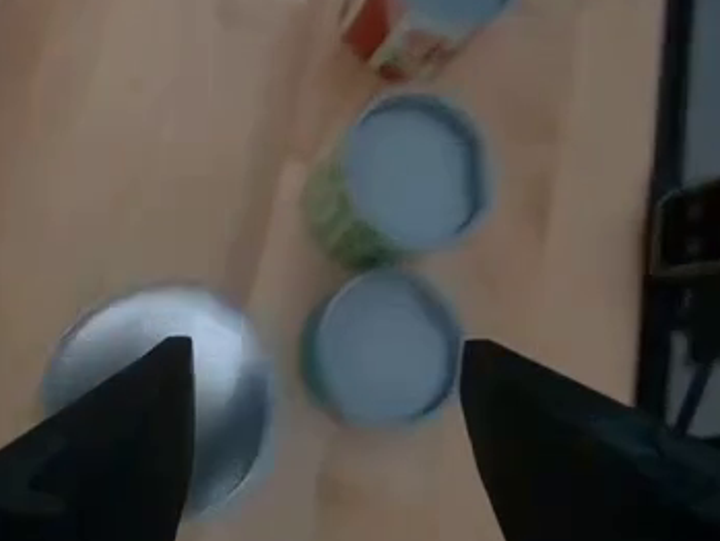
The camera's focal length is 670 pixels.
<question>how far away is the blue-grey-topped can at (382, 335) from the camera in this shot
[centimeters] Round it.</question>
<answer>28 centimeters</answer>
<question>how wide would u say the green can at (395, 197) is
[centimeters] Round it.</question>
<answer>8 centimeters</answer>
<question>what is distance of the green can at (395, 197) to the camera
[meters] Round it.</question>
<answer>0.27 meters</answer>
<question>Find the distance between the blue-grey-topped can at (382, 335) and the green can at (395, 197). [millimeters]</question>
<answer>58 millimeters</answer>
